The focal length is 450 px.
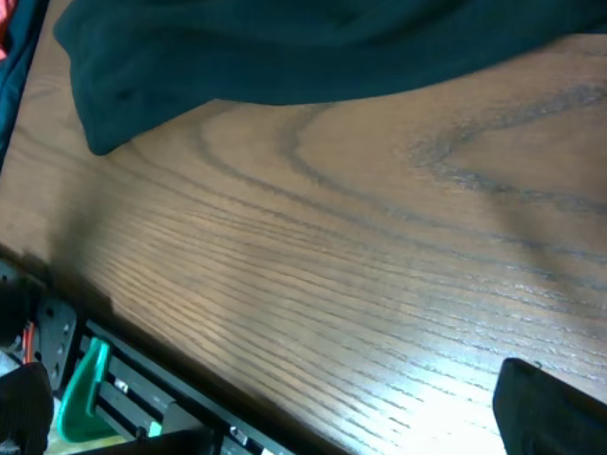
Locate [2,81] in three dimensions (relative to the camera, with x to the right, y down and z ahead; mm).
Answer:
(-389, -189, 551)

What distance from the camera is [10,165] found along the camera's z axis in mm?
544

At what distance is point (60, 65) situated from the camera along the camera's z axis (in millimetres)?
508

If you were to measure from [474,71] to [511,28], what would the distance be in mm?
23

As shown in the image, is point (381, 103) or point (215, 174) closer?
point (381, 103)

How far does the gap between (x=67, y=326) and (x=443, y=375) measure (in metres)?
0.29

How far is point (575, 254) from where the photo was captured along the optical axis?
7.45 inches

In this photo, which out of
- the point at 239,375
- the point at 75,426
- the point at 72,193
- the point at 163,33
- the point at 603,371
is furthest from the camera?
the point at 72,193

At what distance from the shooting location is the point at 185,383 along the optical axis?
0.902ft

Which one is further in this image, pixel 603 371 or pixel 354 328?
pixel 354 328

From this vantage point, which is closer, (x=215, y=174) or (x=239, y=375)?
(x=239, y=375)

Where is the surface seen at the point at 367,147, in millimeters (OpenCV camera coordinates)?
(35, -44, 253)

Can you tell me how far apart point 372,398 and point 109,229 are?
10.85 inches

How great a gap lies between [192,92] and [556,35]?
0.23m

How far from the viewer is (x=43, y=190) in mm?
477

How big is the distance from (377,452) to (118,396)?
19.1 cm

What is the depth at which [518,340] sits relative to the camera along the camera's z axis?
0.20m

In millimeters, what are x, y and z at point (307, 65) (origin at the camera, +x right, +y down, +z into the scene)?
(2, -97, 273)

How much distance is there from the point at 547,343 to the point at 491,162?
0.08 meters

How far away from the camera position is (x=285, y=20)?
0.28 meters

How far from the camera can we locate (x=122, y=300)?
35.9cm

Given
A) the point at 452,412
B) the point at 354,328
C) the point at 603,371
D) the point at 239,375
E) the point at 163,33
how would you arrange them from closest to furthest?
the point at 603,371
the point at 452,412
the point at 354,328
the point at 239,375
the point at 163,33

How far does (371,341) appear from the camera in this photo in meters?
0.23
